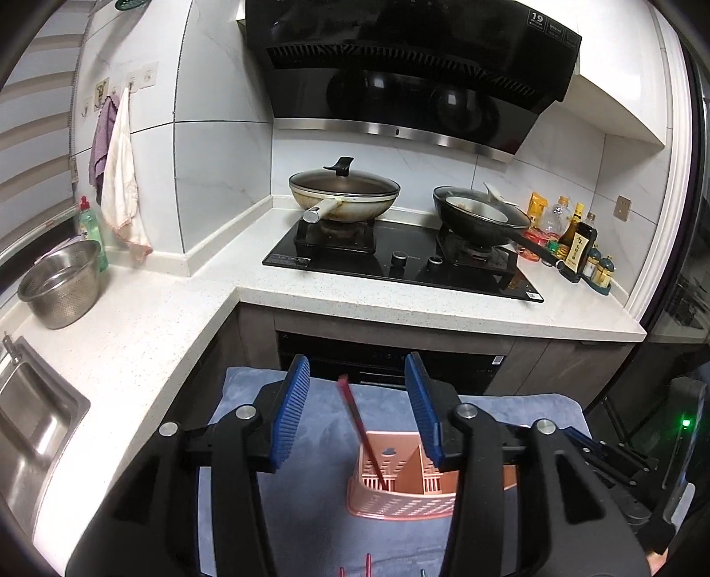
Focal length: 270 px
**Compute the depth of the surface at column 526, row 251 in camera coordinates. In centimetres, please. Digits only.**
90

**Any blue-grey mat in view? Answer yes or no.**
yes

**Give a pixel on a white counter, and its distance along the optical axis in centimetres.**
column 400, row 306, 56 centimetres

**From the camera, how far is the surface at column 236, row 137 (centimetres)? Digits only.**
66

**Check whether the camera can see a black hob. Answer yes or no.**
yes

